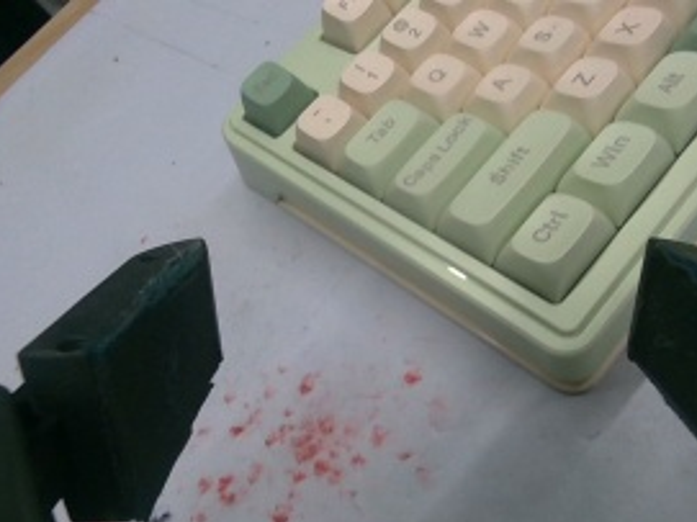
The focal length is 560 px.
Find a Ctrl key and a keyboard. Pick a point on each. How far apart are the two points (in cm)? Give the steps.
Ctrl key: pixel (549, 253), depth ≈ 12.0 cm
Keyboard: pixel (497, 137), depth ≈ 14.3 cm
Offset in the image plane ≈ 3.3 cm
Depth offset = 14.3 - 12.0 = 2.3 cm
Total distance = sqrt(offset in the image plane^2 + depth offset^2) = sqrt(3.3^2 + 2.3^2) = 4.0 cm
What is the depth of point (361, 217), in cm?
15.2
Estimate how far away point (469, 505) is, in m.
0.131
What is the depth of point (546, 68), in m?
0.146
